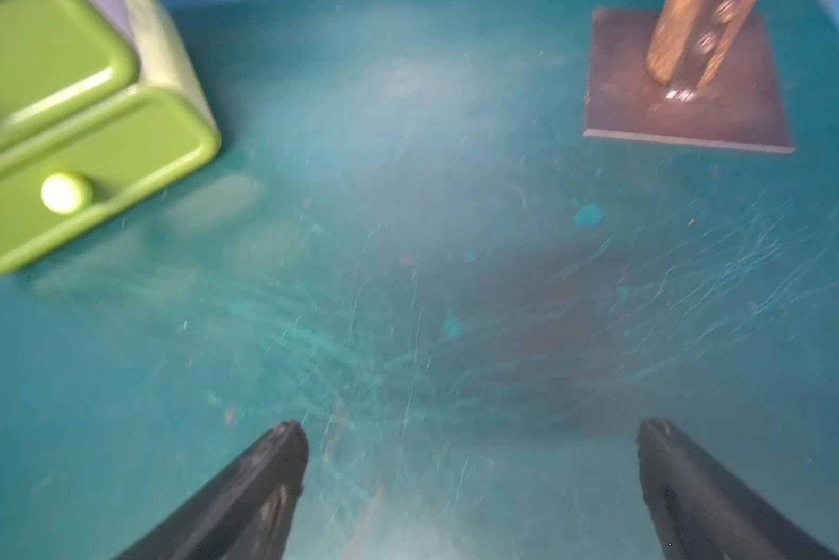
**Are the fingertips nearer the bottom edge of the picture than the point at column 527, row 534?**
No.

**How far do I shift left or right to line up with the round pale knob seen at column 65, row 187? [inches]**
About 10.9 inches left.

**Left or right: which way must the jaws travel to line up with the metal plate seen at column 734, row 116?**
right

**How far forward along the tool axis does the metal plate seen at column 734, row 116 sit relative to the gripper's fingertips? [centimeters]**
22.8 centimeters more.

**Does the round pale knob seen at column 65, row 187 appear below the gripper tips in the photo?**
No.

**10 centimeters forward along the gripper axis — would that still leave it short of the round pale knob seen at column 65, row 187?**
Yes

